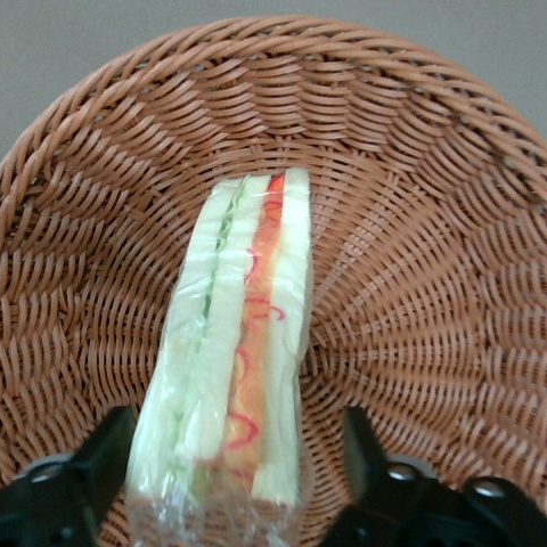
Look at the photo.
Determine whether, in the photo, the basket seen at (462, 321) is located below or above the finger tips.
Above

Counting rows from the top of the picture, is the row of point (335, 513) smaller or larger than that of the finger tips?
Larger

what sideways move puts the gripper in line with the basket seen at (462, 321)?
Right: 0.111m

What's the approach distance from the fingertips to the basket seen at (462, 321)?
About 0.070m

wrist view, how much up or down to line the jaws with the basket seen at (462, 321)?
Up: 0.019m

